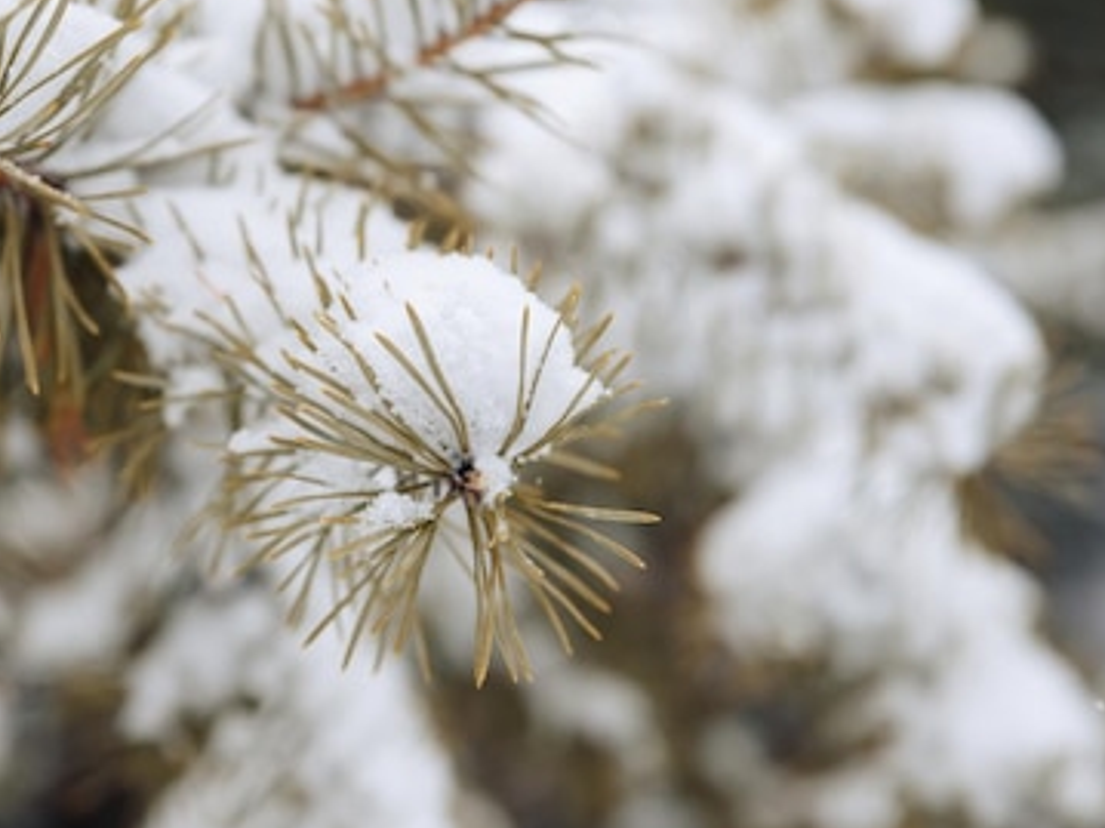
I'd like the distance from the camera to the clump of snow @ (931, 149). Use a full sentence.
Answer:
The estimated depth of the clump of snow @ (931, 149) from the camera is 611 mm.
